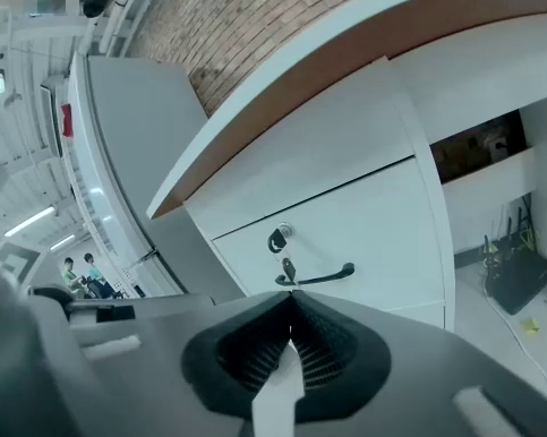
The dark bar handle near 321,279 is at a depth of 18.7cm.
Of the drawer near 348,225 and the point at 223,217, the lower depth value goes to the drawer near 348,225.
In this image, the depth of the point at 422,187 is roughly 10.6cm.
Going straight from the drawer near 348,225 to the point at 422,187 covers 7.5cm.
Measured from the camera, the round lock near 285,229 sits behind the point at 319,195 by 3.5cm.
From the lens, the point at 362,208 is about 14.1cm away.
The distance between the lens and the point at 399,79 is 8.2cm.
